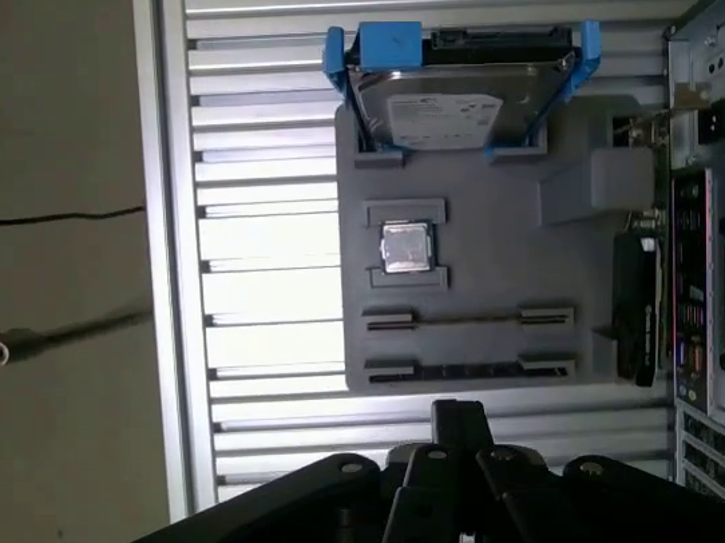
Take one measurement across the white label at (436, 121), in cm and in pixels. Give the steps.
Actual span: about 5.9 cm
Edges: (389, 121), (494, 121)
Span in pixels = 494 - 389 = 105 px
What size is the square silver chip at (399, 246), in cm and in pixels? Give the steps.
Actual span: about 3.5 cm
Edges: (380, 248), (431, 245)
Span in pixels = sqrt((431 - 380)^2 + (248 - 245)^2) = 51 px
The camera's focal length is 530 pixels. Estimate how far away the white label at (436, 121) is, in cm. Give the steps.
Depth = focal length * actual span / span in pixels = 530 * 5.9 / 105 = 29.8 cm
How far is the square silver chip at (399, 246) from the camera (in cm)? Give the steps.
Depth = focal length * actual span / span in pixels = 530 * 3.5 / 51 = 36.4 cm
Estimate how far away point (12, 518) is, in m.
1.17
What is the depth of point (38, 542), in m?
1.17
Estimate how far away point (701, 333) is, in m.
0.34
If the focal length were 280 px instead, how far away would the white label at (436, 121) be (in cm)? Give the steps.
Depth = focal length * actual span / span in pixels = 280 * 5.9 / 105 = 15.7 cm
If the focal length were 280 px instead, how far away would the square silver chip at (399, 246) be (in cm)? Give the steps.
Depth = focal length * actual span / span in pixels = 280 * 3.5 / 51 = 19.2 cm
